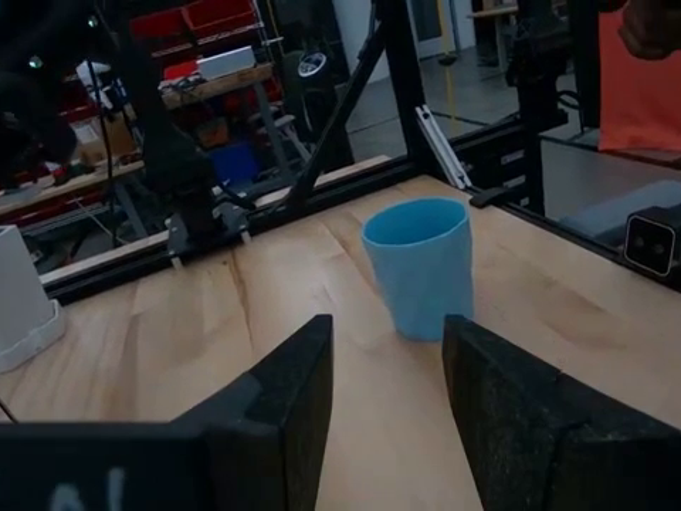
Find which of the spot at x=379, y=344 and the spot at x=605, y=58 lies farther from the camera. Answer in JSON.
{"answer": "spot at x=605, y=58"}
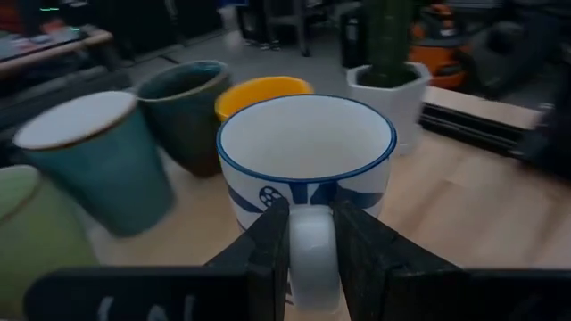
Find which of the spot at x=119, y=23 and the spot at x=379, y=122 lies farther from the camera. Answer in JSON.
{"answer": "spot at x=119, y=23"}
